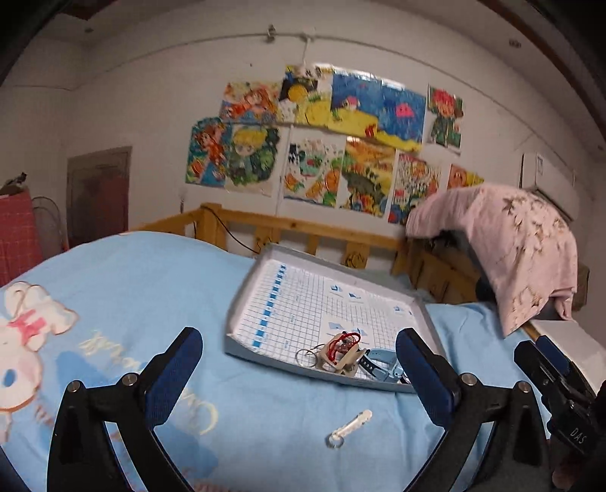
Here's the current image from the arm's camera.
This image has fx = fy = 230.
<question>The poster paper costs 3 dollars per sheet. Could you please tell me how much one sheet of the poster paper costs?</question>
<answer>3 dollars</answer>
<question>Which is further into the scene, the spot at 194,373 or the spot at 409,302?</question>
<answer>The spot at 409,302</answer>
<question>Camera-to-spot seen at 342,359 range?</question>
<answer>27.1 cm</answer>
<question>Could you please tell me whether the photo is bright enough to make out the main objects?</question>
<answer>Yes, the indoor lighting is bright enough to make out the main objects.</answer>
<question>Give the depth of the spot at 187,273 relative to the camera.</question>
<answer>33.1 cm</answer>
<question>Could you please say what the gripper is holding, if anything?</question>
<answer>The gripper is not holding anything; its jaws are open and empty.</answer>
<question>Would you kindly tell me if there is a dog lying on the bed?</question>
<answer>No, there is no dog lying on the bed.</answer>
